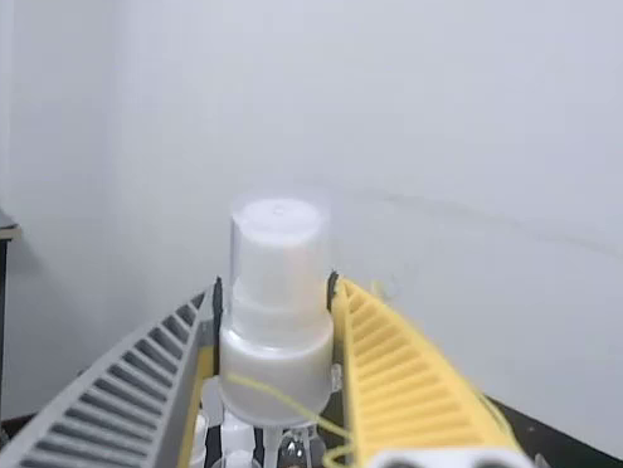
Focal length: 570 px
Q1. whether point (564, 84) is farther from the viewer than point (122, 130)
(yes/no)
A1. No.

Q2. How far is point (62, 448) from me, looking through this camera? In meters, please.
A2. 0.081 metres.

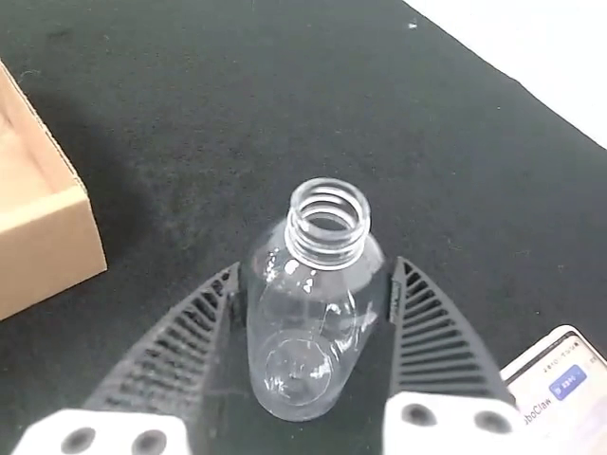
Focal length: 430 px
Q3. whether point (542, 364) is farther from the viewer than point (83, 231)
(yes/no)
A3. Yes.

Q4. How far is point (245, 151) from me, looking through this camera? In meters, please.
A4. 0.256 metres.

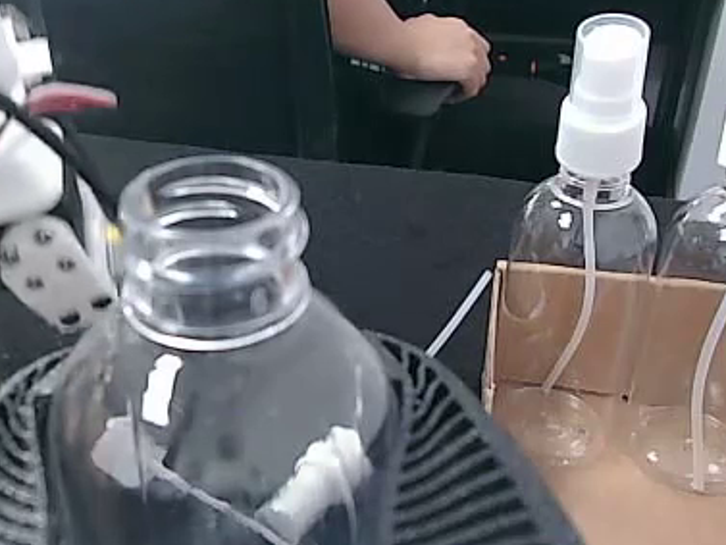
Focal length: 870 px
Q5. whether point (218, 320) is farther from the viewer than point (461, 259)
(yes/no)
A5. No.

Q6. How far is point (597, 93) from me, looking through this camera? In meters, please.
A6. 0.266 metres.

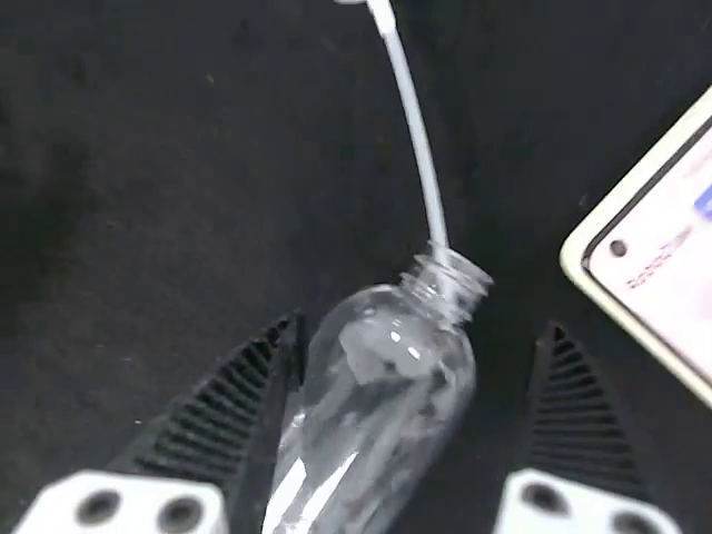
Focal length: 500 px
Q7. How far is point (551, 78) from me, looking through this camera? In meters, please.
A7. 0.141 metres.

